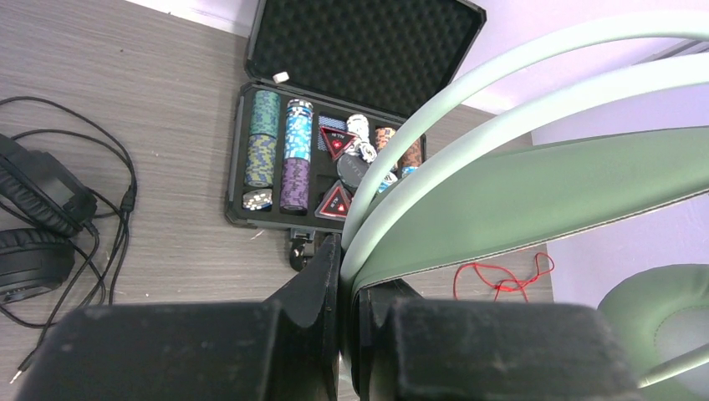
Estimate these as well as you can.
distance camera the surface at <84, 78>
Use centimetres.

about 47 centimetres

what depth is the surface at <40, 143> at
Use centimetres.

about 44 centimetres

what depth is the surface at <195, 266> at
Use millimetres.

about 486 millimetres

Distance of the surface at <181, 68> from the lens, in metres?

about 0.54 metres

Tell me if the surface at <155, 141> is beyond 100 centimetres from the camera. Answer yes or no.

no

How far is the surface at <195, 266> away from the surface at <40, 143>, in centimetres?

about 24 centimetres

